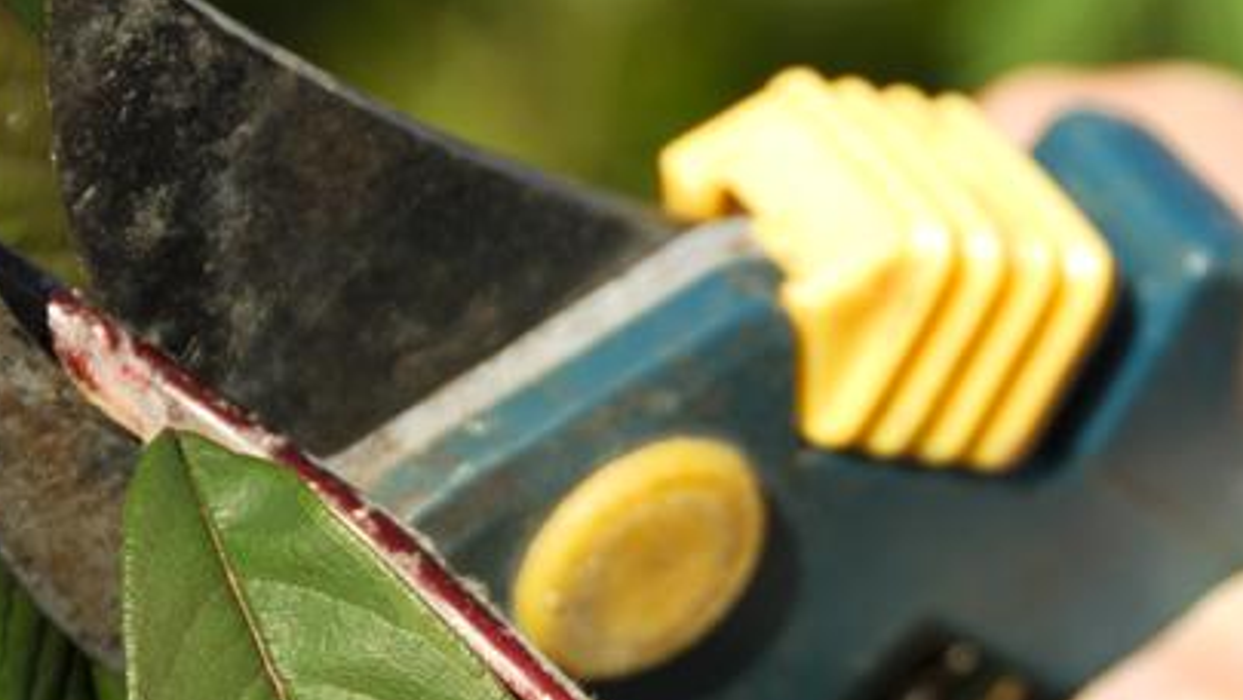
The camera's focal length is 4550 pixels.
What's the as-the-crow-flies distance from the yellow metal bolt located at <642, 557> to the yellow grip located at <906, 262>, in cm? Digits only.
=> 2.7
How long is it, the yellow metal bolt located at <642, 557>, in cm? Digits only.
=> 1.9
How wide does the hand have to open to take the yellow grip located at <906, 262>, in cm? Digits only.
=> 2.4
